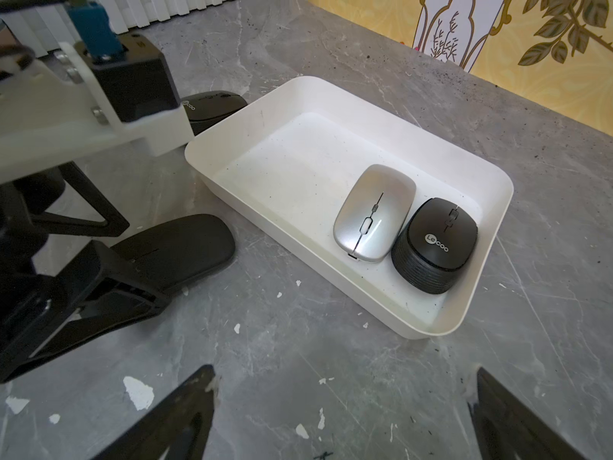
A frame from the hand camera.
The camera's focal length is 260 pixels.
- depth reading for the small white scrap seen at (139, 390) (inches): 7
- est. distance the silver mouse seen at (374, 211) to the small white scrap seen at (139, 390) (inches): 8
